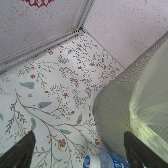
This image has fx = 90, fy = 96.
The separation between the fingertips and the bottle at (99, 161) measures 12.5cm.
